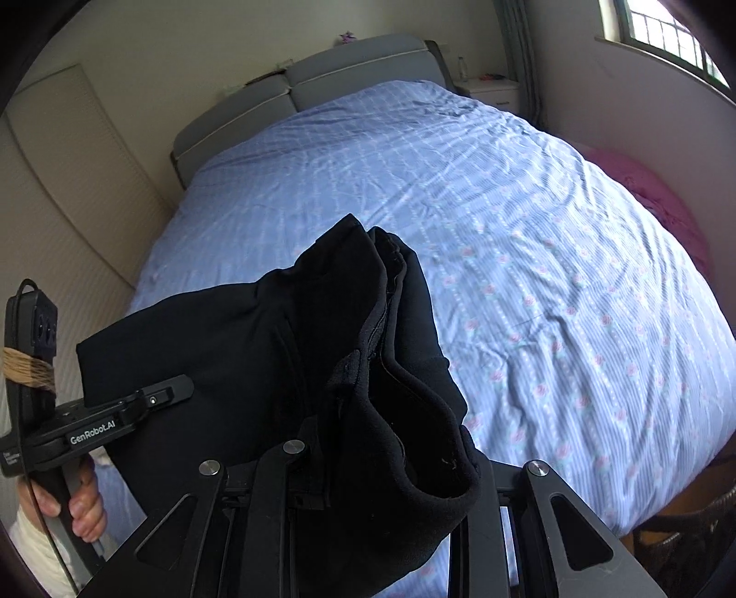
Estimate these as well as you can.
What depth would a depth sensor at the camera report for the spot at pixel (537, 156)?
0.555 metres
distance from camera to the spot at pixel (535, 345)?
0.334 metres
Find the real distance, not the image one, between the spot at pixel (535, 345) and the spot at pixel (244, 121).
1.716 metres
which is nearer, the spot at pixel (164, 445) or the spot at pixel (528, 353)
the spot at pixel (164, 445)
